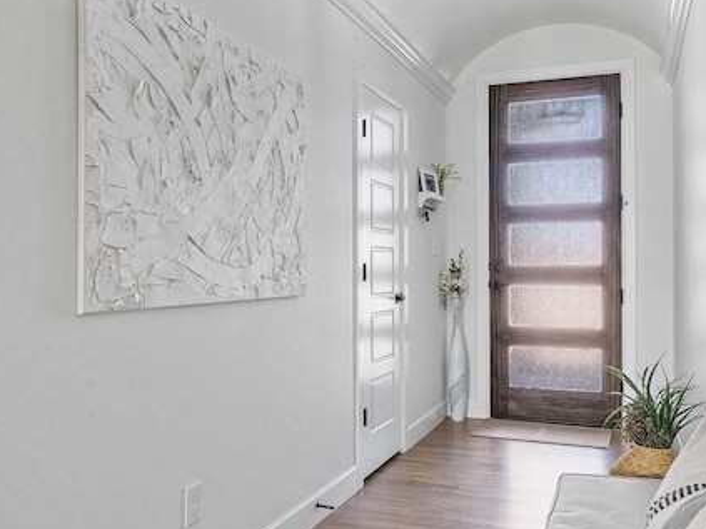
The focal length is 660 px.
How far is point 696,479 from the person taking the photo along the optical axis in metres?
1.15

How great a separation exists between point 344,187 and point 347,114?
1.21 ft

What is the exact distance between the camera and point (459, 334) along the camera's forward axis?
493cm

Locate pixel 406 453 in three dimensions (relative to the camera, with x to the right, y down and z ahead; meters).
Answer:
(0.33, 1.15, 4.01)

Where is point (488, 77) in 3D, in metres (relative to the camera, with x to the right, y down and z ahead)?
(1.02, -1.40, 4.95)

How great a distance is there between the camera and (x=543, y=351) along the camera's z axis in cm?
481

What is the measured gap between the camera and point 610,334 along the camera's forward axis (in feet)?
15.2

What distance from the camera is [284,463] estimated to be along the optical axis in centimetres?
266

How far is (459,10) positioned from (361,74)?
120 centimetres

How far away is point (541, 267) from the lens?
4.80 metres

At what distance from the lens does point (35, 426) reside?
5.24 feet

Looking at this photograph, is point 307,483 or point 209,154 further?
point 307,483

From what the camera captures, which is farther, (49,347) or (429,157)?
(429,157)

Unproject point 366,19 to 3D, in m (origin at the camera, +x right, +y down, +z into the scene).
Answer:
(0.07, -1.27, 3.46)

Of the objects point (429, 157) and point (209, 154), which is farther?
point (429, 157)

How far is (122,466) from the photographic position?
72.8 inches

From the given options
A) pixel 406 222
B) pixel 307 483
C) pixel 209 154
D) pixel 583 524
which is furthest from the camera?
pixel 406 222

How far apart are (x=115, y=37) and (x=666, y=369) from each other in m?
4.11

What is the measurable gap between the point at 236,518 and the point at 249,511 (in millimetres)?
86

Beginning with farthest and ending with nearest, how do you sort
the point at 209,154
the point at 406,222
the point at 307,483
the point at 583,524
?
the point at 406,222, the point at 307,483, the point at 209,154, the point at 583,524

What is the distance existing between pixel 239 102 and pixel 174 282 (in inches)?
27.9

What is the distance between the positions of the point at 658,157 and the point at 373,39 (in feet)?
7.31

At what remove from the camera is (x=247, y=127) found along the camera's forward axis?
7.83ft
